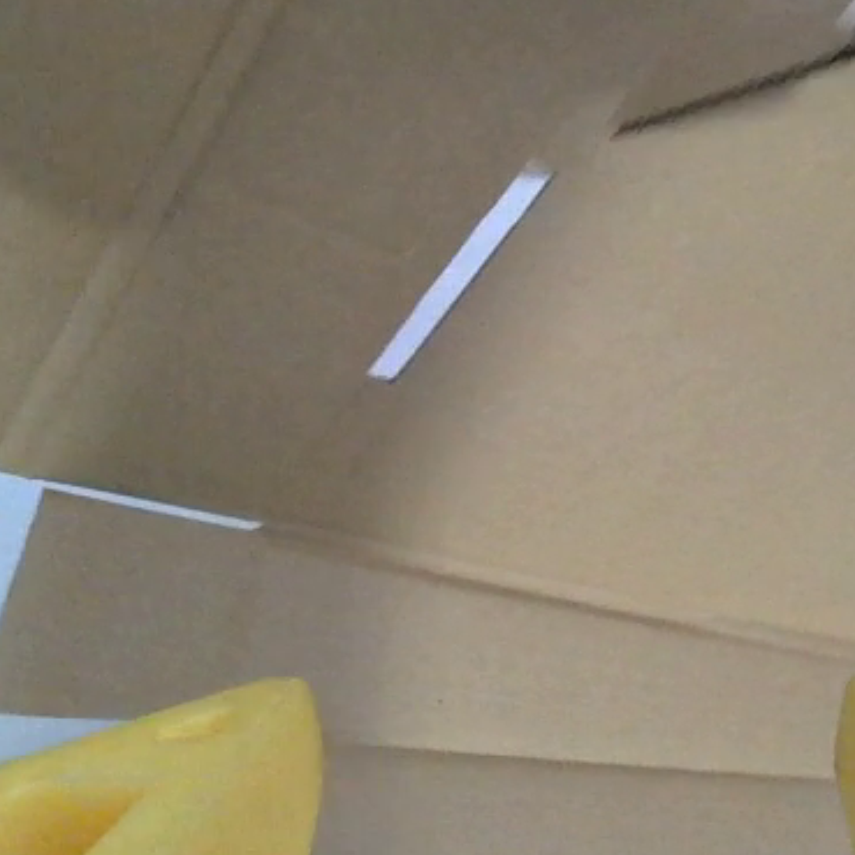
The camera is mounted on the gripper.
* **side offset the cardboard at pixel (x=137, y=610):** 0.096 m left
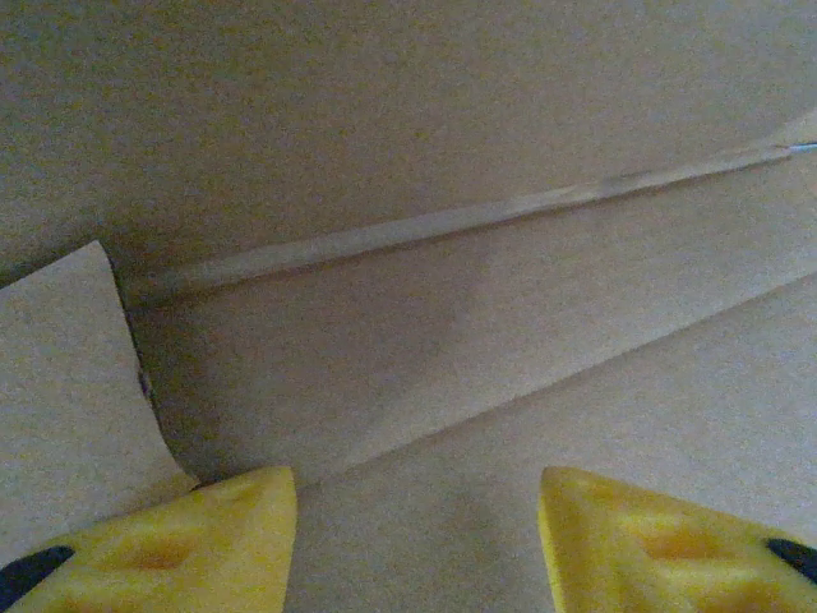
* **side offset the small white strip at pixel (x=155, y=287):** 0.053 m left
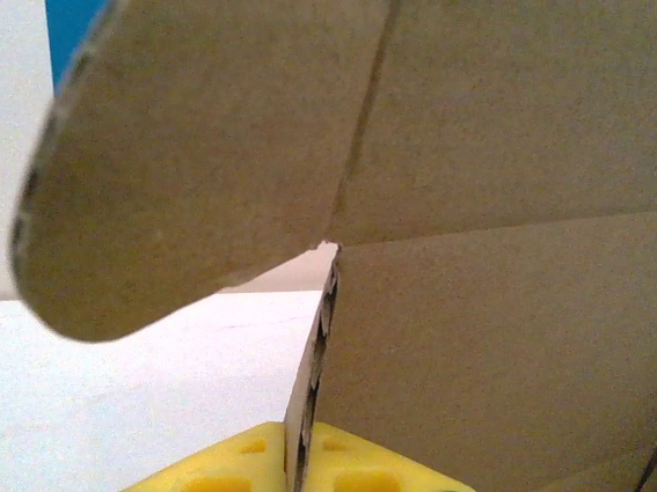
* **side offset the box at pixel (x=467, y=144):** 0.031 m right
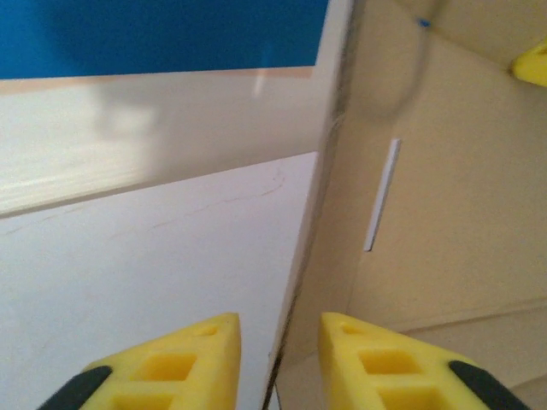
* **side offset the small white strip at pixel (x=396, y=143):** 0.059 m right
